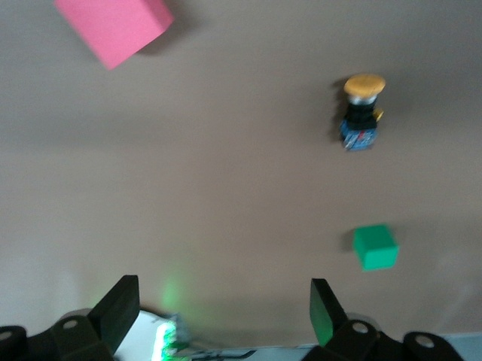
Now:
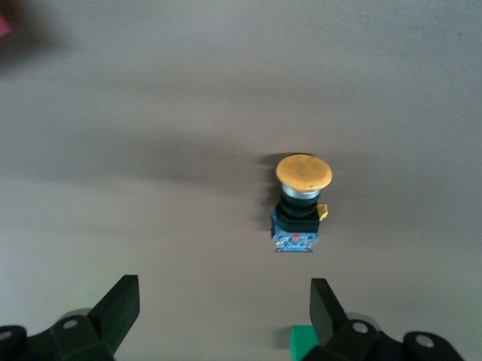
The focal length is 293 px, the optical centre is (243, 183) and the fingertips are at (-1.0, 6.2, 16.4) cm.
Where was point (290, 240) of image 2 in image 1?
[356, 140]
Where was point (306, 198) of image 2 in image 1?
[367, 104]
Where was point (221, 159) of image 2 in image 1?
[305, 89]
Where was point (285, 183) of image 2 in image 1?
[352, 93]
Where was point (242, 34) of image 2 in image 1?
out of view
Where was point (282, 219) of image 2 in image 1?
[350, 123]
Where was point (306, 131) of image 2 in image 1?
[363, 55]
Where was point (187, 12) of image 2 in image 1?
out of view
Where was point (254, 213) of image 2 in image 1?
[327, 128]
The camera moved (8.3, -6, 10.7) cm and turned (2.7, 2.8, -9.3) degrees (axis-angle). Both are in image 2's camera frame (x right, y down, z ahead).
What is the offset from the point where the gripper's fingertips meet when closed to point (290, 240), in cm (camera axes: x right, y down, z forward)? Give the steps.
Same point in image 1: (356, 140)
Lens distortion: small
With the camera's turn undone = (356, 140) rotated by (-2.7, -2.8, 9.3) degrees = (344, 172)
Parallax in y = 172 − 240 = -68 px
Pixels from centre = 172 − 183 = -11 px
Depth = (focal length × move down − pixels from centre × move ahead) ÷ parallax = (293 × (-6) − (-11) × 10.7) ÷ (-68) = (-1758 − (-117.7)) ÷ (-68) = -1640.3 ÷ (-68) = 24.1 cm
Right of the camera = (x − centre x) × depth ÷ focal length = (290 − 243) × 24.1 ÷ 293 = 3.9 cm
Down from the camera = (y − centre y) × depth ÷ focal length = (240 − 183) × 24.1 ÷ 293 = 4.7 cm
Offset = (right, down, depth) − fingertips = (3.9, 4.7, 24.1) − (-1.0, 6.2, 16.4) = (4.9, -1.5, 7.7) cm
If I closed now, would that point be between the fingertips? no
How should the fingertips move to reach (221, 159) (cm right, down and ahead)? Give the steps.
Same point in image 1: (305, 89)
Lens distortion: small
With the camera's turn undone = (305, 89) rotated by (-2.7, -2.8, 9.3) degrees = (302, 115)
Parallax in x = 302 − 221 = 81 px
Pixels from centre = 302 − 243 = 59 px
Depth = (focal length × move right − pixels from centre × move ahead) ÷ parallax = (293 × 8.3 − 59 × 10.7) ÷ 81 = (2431.9 − 631.3) ÷ 81 = 1800.6 ÷ 81 = 22.2 cm
Right of the camera = (x − centre x) × depth ÷ focal length = (221 − 243) × 22.2 ÷ 293 = -1.7 cm
Down from the camera = (y − centre y) × depth ÷ focal length = (159 − 183) × 22.2 ÷ 293 = -1.8 cm
Offset = (right, down, depth) − fingertips = (-1.7, -1.8, 22.2) − (-1.0, 6.2, 16.4) = (-0.7, -8.0, 5.8) cm
If I closed now, would that point be between the fingertips? no
